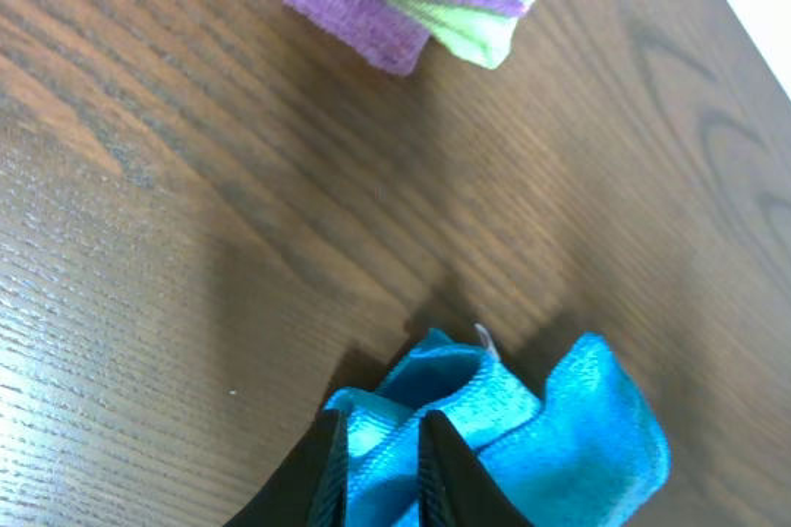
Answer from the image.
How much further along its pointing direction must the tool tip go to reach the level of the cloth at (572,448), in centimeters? roughly 7.7 cm
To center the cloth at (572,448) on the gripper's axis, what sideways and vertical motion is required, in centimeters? right by 8.4 cm, down by 8.8 cm
